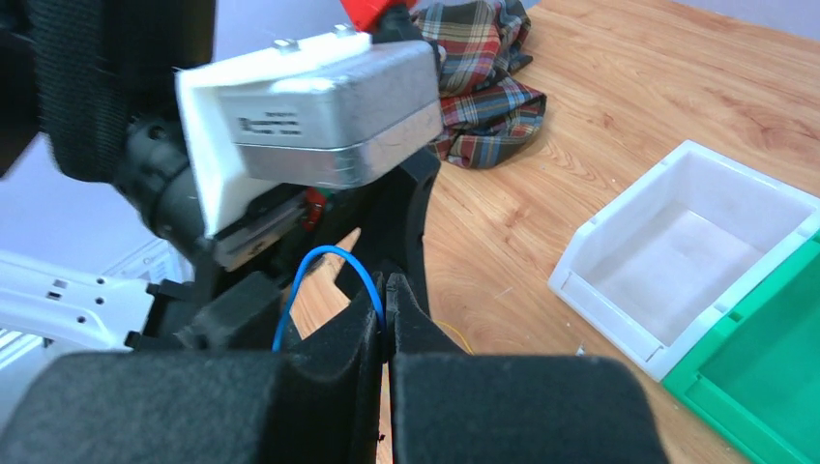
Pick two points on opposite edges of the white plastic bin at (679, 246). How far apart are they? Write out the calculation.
Actual size ≈ 18.4 cm
Edge pixels: (596, 326), (758, 173)
Size in the image = sqrt((758 - 596)^2 + (326 - 173)^2) = 223 px
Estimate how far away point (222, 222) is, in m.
0.123
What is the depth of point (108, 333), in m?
0.335
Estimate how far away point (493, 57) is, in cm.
51.1
